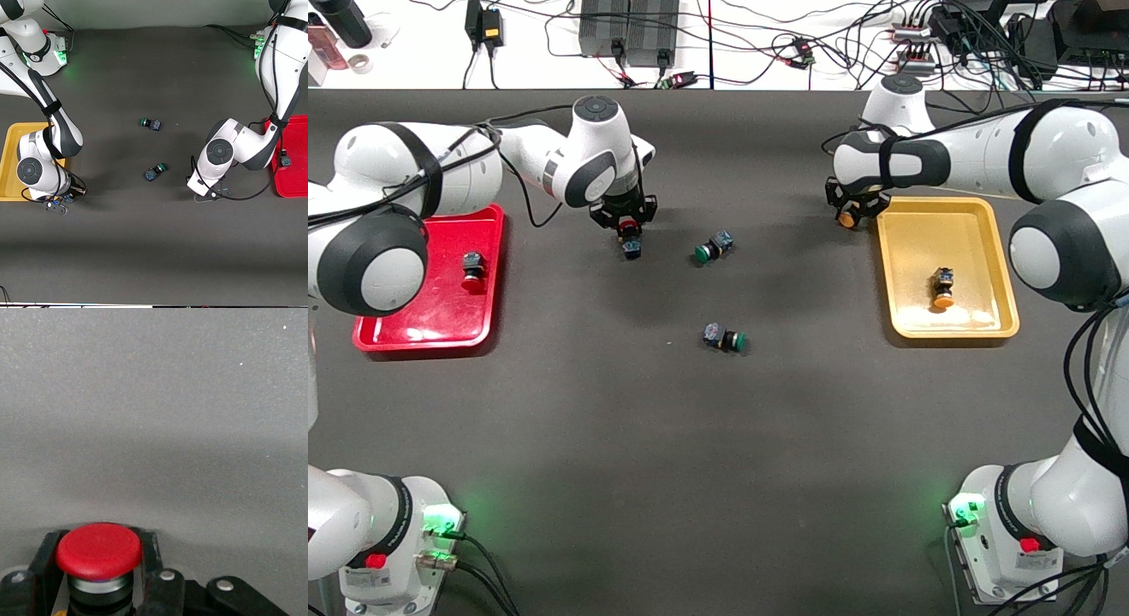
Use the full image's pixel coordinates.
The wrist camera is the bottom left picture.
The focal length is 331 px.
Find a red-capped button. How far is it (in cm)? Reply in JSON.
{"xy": [100, 549], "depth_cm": 14.0}
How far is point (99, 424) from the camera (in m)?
0.16
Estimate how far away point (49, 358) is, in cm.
15.1
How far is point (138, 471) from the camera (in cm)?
16.0
